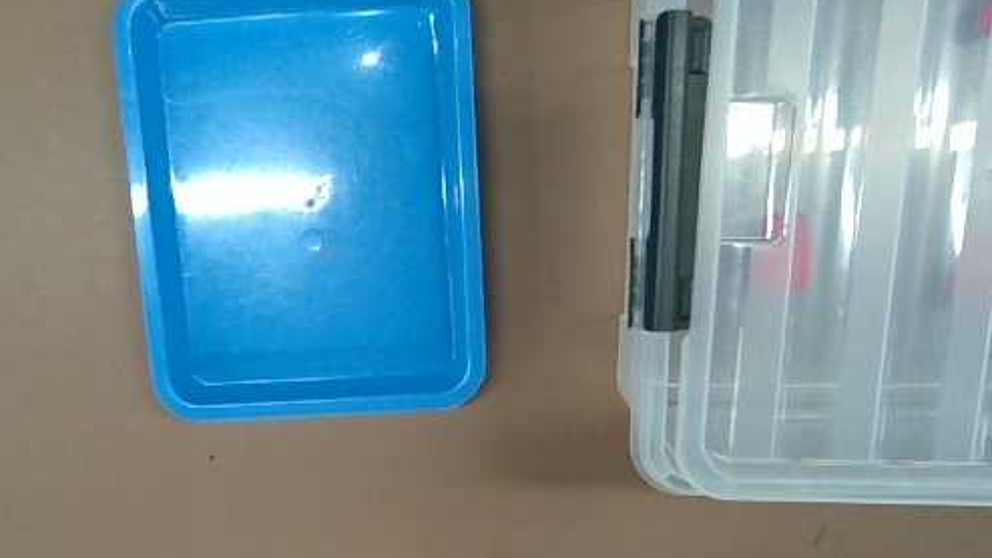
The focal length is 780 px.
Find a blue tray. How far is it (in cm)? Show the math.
Pixel: (298, 103)
Edge pixels: (134, 204), (476, 180)
Apparent size = sqrt((476 - 134)^2 + (204 - 180)^2) = 343 px
Physical size ≈ 26.4 cm
Depth = focal length * physical size / apparent size = 780 * 26.4 / 343 = 60.0 cm
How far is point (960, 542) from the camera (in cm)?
66.1
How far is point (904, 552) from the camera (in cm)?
66.4
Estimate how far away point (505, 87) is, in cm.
60.3
